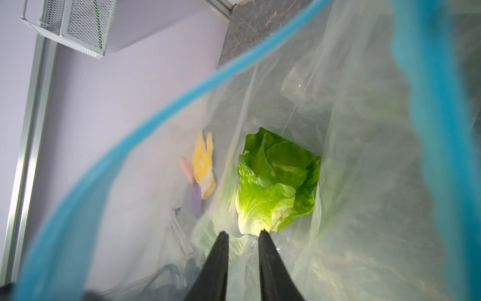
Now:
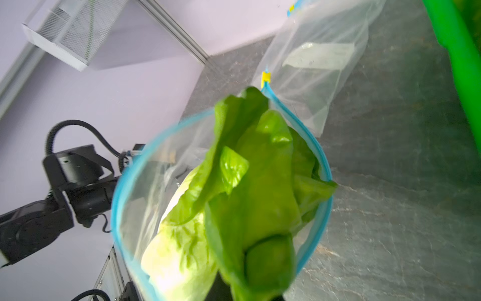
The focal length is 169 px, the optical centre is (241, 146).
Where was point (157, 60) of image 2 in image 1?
[174, 25]
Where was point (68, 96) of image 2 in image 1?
[94, 88]
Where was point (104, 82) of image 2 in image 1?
[125, 65]
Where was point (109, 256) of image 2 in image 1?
[165, 229]
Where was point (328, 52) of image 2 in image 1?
out of view
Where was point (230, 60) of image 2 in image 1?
[266, 10]
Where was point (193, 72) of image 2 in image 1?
[216, 32]
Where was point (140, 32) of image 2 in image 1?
out of view
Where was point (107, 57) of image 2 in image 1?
[121, 33]
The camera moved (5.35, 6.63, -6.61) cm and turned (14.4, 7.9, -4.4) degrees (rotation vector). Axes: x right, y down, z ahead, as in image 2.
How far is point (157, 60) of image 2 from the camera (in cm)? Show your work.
In image 1: (174, 25)
Lens distortion: small, but non-square pixels can throw off triangulation
Estimated depth ≈ 62.0 cm
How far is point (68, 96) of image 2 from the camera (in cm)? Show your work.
In image 1: (94, 88)
Lens distortion: small
Without the rotation = (94, 88) rotated by (-14.4, -7.9, 4.4) degrees = (63, 115)
Parallax in y = 115 − 96 = 19 px
Pixels from centre = 115 − 146 = -31 px
Depth = (focal length × move down − pixels from centre × move ahead) ÷ parallax = (169 × 6.63 − (-31) × (-6.61)) ÷ 19 = (1120.47 − 204.91) ÷ 19 = 915.56 ÷ 19 = 48.2 cm
